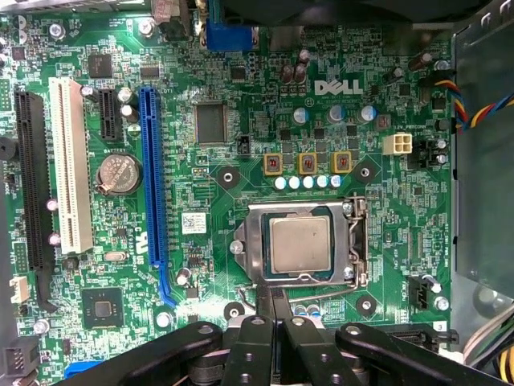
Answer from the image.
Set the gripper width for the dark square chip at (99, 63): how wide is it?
approx. 1.2 centimeters

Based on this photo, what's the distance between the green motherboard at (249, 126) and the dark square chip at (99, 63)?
approx. 8.5 centimeters

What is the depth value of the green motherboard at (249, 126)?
approx. 17.2 centimeters

